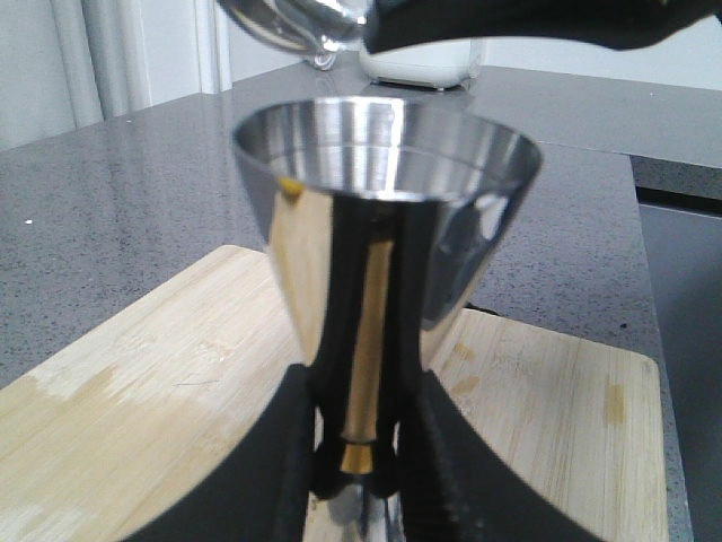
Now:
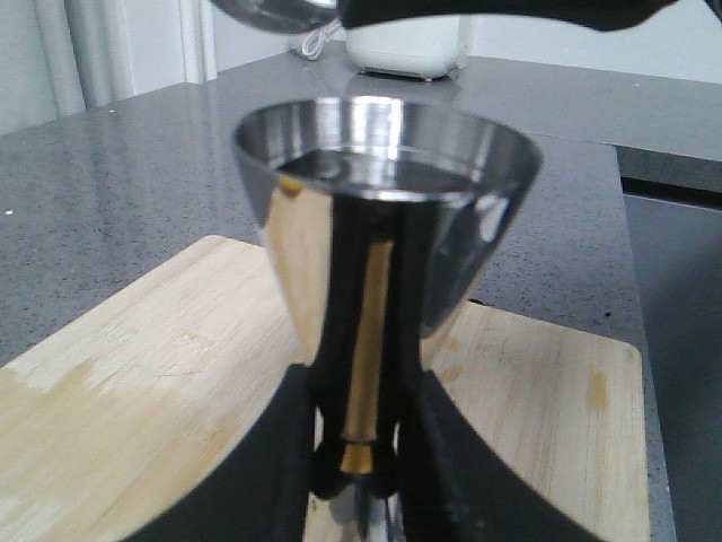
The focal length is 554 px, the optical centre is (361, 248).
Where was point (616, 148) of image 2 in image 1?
[630, 157]
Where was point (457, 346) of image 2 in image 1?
[472, 357]
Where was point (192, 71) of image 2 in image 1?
[207, 82]
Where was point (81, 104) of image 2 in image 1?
[99, 115]
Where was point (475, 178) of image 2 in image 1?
moved
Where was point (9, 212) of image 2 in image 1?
[29, 222]
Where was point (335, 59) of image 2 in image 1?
[348, 69]
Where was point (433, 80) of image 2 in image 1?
[446, 90]
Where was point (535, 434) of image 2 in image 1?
[552, 447]
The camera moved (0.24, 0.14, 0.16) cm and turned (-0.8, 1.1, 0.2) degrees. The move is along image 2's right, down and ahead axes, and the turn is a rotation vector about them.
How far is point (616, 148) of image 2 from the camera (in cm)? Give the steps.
Match in image 1: (630, 157)
Lens distortion: small
Corrected for the turn = (630, 157) rotated by (0.8, -1.1, -0.2) degrees = (617, 149)
Shift in x = 617 − 616 = 1 px, too small to triangulate
Depth ≈ 70.6 cm
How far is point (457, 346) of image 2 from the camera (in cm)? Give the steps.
Match in image 1: (472, 357)
Lens distortion: small
Corrected for the turn = (472, 357) rotated by (0.8, -1.1, -0.2) degrees = (461, 348)
Shift in x = 461 − 457 = 4 px, too small to triangulate
Depth ≈ 29.5 cm
